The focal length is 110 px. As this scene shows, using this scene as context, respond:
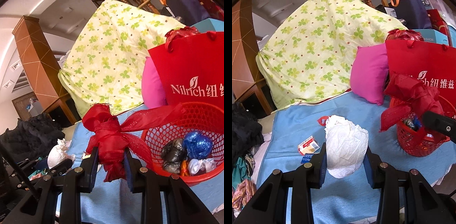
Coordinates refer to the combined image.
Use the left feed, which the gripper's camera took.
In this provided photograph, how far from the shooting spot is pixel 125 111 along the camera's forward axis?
95.5 centimetres

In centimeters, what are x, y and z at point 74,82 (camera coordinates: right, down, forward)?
(-46.1, -37.0, 122.7)

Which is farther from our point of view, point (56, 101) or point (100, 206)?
point (56, 101)

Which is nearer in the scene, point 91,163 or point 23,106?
point 91,163

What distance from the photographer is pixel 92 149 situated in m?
0.106

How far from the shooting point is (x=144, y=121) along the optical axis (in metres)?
0.131

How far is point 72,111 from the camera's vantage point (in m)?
1.294

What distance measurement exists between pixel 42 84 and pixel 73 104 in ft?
1.696

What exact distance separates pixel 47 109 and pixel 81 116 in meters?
0.486

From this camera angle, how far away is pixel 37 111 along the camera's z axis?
3739 mm

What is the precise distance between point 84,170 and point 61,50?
4460mm

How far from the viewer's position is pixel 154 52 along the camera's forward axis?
29.0 centimetres

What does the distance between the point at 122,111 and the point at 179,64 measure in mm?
752

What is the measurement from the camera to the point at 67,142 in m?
0.921

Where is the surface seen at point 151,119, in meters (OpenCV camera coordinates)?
(0.051, 0.009, 0.131)

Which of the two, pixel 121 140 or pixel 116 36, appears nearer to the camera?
pixel 121 140

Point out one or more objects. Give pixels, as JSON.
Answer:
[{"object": "red mesh basket", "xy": [192, 143]}]

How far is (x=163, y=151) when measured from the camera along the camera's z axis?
0.274m
